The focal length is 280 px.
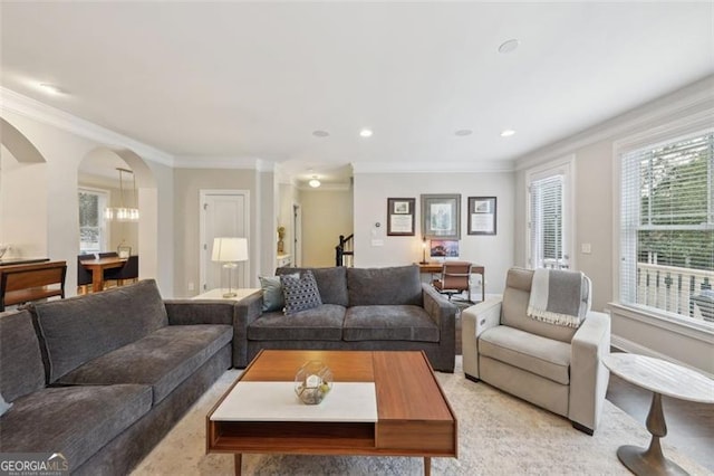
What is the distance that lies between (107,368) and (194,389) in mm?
576

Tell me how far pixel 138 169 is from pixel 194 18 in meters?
3.82

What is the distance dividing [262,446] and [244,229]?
435 centimetres

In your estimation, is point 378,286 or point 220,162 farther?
point 220,162

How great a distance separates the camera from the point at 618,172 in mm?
3227

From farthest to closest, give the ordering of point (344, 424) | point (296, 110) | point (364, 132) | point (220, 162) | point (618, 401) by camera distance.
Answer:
point (220, 162)
point (364, 132)
point (296, 110)
point (618, 401)
point (344, 424)

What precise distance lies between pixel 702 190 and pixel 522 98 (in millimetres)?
1715

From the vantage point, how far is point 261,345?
2650 millimetres

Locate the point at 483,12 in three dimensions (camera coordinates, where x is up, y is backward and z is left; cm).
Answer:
(135, -170, -76)

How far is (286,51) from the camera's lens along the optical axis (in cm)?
207

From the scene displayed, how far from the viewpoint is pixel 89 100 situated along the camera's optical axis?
2865 millimetres

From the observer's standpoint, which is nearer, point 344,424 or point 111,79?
point 344,424

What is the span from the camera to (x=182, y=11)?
170cm

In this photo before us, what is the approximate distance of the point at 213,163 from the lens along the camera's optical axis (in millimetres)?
5102

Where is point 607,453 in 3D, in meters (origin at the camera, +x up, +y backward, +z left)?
(-1.24, -1.63, -1.45)

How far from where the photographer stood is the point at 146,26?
182cm

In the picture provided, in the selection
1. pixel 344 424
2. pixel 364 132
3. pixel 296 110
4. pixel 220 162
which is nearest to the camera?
pixel 344 424

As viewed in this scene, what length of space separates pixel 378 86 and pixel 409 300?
87.5 inches

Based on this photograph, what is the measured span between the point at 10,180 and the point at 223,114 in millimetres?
2401

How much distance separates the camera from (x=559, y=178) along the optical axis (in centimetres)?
420

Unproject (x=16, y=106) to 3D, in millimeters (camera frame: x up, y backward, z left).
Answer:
(1299, -2805, 3377)

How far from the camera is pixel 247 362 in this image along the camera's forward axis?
2.67 meters

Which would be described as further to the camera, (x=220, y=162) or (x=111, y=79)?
(x=220, y=162)
